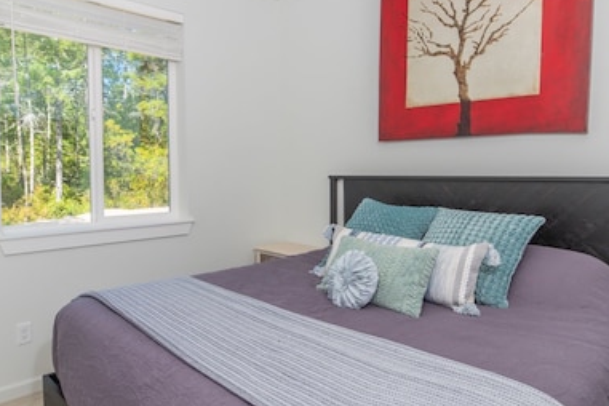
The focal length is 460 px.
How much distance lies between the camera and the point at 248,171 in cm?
336

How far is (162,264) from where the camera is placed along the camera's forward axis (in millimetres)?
2925

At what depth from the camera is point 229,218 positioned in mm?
3273

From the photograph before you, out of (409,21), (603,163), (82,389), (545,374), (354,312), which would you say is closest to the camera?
(545,374)

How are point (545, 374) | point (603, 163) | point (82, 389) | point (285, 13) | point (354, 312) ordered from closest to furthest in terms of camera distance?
point (545, 374)
point (82, 389)
point (354, 312)
point (603, 163)
point (285, 13)

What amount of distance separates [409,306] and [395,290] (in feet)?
0.27

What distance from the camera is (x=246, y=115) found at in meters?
3.32

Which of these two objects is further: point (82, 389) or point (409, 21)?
point (409, 21)

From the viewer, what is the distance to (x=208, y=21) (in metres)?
3.04

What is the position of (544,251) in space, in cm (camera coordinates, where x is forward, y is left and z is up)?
(205, -102, -21)

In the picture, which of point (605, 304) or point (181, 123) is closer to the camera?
point (605, 304)

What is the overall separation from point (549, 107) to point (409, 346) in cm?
148

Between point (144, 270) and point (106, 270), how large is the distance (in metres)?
0.25

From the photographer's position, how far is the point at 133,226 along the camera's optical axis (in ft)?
8.98

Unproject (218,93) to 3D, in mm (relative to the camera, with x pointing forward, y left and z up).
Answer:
(3130, 610, 767)

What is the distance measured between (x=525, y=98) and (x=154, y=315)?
198 centimetres

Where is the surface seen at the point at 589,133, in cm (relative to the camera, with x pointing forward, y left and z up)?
(219, -130, 32)

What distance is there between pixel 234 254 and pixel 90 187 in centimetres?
112

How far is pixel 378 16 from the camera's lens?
2885mm

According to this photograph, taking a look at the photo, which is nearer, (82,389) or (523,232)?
(82,389)

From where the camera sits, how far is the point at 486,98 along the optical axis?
7.96 feet

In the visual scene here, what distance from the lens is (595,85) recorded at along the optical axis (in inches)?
84.5

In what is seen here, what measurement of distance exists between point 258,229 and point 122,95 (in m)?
1.37
